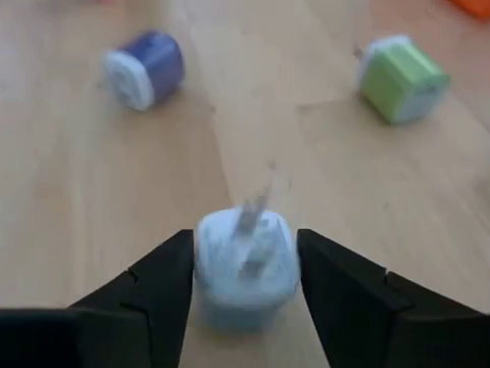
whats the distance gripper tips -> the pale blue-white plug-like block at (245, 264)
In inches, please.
Around 0.6 inches, I'd say.

